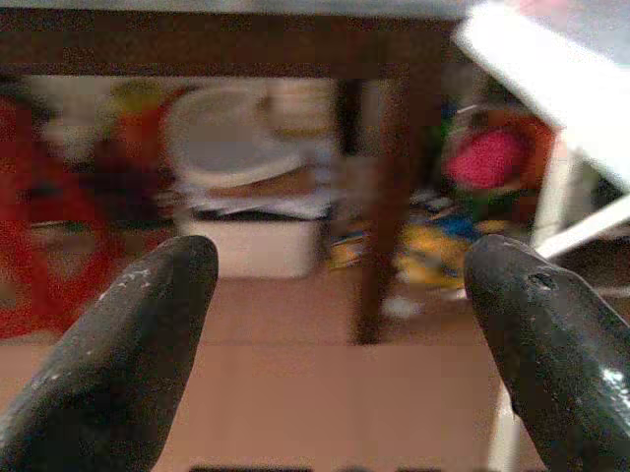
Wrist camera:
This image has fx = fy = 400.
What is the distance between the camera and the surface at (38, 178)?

Approx. 82.0 cm

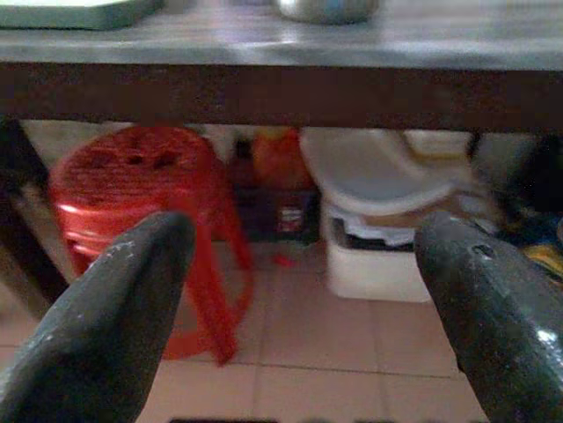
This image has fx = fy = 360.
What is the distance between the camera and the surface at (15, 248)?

Approx. 61.5 cm

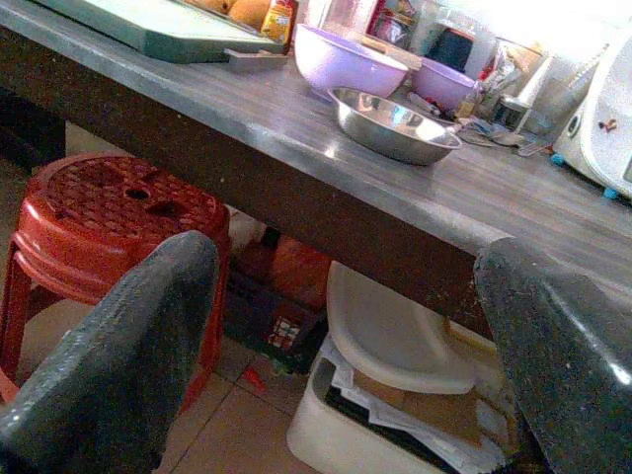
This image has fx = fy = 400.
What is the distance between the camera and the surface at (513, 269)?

Approx. 8.5 cm

